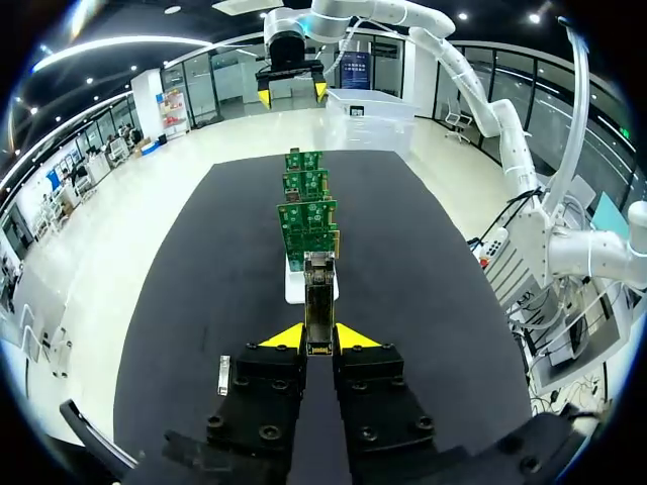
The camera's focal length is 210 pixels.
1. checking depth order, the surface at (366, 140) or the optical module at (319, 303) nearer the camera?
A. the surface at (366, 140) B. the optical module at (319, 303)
B
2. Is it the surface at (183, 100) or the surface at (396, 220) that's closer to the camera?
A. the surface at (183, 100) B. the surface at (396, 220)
B
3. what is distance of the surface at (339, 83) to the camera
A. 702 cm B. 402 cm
B
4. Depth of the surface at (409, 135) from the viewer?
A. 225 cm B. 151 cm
A
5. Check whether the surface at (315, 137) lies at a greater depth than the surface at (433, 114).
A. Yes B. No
B
